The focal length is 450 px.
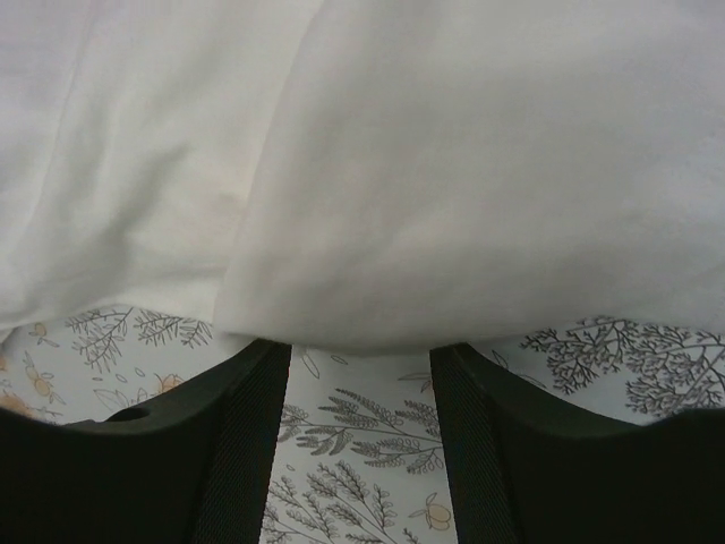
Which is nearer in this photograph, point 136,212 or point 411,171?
point 411,171

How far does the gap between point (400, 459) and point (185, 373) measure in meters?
0.106

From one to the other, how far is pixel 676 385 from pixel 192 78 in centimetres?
16.6

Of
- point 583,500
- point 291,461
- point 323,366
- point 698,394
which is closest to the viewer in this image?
point 583,500

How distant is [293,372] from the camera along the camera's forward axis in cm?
18.3

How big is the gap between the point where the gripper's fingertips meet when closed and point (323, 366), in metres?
0.035

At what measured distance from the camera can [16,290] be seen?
0.618 feet

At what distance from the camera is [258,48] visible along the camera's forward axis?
0.118m

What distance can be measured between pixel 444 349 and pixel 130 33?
123 mm

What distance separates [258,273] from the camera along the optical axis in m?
0.117

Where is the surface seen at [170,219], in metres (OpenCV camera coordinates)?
(-0.063, -0.019, 0.146)

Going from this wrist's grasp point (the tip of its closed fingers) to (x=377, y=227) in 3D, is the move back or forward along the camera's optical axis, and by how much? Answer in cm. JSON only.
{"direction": "back", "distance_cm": 3.7}

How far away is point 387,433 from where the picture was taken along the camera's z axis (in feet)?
0.577

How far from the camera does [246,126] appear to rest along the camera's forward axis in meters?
0.123

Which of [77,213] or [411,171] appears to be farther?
[77,213]

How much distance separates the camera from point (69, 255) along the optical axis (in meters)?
0.164

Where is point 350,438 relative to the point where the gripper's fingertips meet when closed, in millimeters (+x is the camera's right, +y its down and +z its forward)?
(-4, 47, 35)

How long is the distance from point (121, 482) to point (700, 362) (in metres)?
0.147

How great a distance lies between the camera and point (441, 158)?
107 millimetres

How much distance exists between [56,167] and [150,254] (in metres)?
0.040

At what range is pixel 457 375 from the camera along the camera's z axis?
0.105 metres

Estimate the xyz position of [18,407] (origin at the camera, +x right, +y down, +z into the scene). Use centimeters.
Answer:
(-21.4, 8.1, 27.3)

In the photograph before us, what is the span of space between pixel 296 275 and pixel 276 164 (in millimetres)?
28

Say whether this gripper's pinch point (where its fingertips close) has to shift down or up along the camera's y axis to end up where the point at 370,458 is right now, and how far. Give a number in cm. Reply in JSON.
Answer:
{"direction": "down", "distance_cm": 5.6}

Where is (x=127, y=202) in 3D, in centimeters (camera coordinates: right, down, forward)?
(-7.6, -2.4, 14.2)

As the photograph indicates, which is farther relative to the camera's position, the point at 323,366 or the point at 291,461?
the point at 291,461

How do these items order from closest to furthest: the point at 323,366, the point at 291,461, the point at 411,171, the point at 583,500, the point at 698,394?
the point at 583,500 → the point at 411,171 → the point at 698,394 → the point at 323,366 → the point at 291,461
